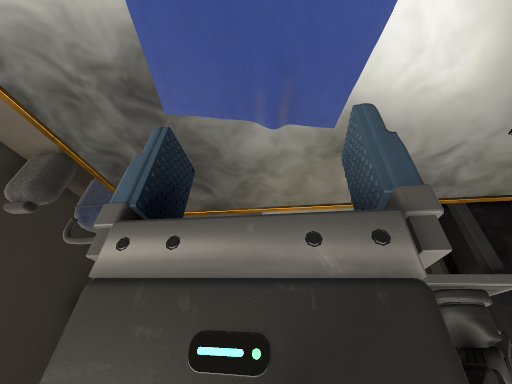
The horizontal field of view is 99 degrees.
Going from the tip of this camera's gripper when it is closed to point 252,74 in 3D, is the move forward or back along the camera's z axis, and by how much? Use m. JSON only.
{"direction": "forward", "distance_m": 0.118}

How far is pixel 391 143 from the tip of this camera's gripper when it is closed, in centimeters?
6.6

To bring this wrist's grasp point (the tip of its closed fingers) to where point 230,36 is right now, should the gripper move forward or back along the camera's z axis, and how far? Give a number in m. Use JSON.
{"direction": "forward", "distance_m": 0.089}

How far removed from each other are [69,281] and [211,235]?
243.9 centimetres

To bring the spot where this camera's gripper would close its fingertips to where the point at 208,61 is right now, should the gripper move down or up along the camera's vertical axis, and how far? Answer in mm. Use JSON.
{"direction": "up", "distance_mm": 113}

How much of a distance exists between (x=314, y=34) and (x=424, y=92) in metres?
0.15

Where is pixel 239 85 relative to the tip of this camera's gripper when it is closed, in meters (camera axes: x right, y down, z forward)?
(-0.022, -0.097, 0.130)

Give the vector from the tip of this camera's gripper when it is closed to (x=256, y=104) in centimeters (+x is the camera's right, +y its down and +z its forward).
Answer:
(-0.2, -8.1, 14.6)

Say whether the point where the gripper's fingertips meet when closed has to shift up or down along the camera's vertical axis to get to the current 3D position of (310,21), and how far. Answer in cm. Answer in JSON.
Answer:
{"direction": "up", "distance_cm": 13.1}

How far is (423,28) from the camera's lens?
20.6 centimetres

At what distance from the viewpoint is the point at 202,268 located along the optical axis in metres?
0.06

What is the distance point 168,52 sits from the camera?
23.2cm

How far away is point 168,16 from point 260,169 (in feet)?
0.76

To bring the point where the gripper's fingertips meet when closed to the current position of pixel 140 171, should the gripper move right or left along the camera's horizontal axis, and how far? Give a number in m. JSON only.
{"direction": "left", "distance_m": 0.056}

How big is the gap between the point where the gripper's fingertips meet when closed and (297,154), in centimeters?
22.8

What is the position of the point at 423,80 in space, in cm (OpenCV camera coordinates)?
(18.7, -12.4, 24.5)

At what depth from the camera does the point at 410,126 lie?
294 mm

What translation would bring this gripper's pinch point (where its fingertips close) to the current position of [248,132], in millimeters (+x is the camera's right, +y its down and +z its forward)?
(-13, -57, 186)

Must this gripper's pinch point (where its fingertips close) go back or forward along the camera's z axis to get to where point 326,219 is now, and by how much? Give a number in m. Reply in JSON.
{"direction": "back", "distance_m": 0.063}

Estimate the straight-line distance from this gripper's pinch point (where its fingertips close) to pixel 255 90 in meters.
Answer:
0.16
